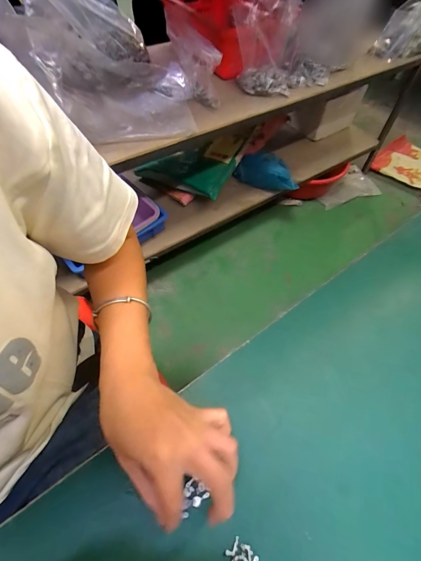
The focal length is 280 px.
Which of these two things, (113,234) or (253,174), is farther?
(253,174)

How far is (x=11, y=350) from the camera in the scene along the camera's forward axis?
0.200 meters

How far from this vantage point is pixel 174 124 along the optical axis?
0.748m

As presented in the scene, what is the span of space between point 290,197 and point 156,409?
1.368 m

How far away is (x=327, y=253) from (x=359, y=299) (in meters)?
1.013

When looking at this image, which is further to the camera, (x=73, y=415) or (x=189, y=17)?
(x=189, y=17)

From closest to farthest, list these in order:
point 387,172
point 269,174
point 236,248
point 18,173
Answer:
point 18,173 → point 269,174 → point 236,248 → point 387,172

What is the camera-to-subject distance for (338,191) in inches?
56.33

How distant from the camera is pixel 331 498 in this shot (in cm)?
24.7

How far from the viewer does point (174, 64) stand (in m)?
0.895

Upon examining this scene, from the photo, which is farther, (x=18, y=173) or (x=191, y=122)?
(x=191, y=122)

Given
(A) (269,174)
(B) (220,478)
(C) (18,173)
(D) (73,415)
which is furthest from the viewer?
(A) (269,174)

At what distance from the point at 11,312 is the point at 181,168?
1031 millimetres

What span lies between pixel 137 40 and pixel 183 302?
89.1cm

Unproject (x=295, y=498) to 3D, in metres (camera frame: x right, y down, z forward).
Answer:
(0.075, 0.189, 0.247)

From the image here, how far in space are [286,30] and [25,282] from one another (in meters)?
0.981

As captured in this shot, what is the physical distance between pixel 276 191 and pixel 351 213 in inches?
19.89

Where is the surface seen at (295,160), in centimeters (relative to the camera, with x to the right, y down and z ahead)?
(41.3, -58.4, 131.5)

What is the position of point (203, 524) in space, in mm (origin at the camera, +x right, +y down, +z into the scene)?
(-5, 200, 237)

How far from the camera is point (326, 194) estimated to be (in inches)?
55.83

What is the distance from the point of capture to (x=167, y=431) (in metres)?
0.219

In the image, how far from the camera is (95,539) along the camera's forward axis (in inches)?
9.27

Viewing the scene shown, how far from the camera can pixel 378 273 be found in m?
0.358
